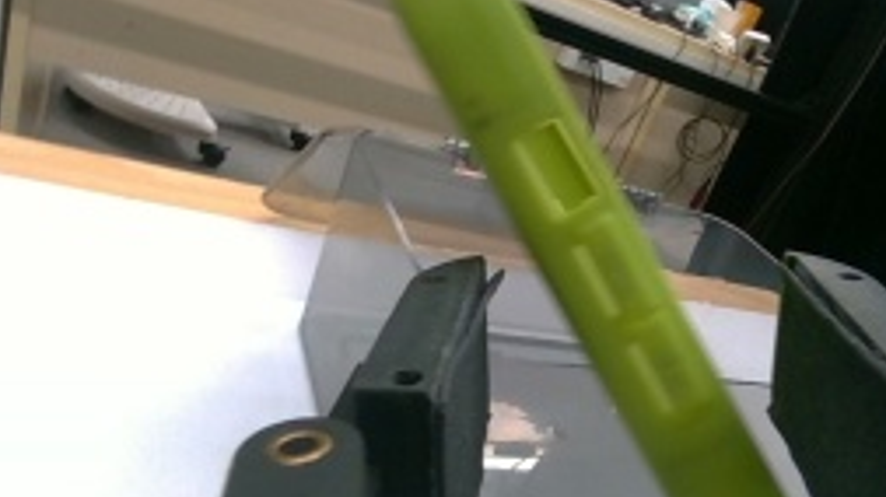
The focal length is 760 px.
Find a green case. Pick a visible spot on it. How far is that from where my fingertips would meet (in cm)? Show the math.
Where the fingertips would meet: at (628, 316), depth ≈ 11.2 cm
Green case: at (467, 22), depth ≈ 9.6 cm
Forward = object depth − fingertip depth = 9.6 − 11.2 = -1.6 cm
Right of the fingertips ≈ -2.2 cm
Down from the fingertips ≈ -3.8 cm
Distance = √(forward² + right² + down²) = √((-1.6)² + (-2.2)² + (-3.8)²) = 4.7 cm
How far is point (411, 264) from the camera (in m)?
0.233
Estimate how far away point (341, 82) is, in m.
1.459
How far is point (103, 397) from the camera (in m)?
0.268
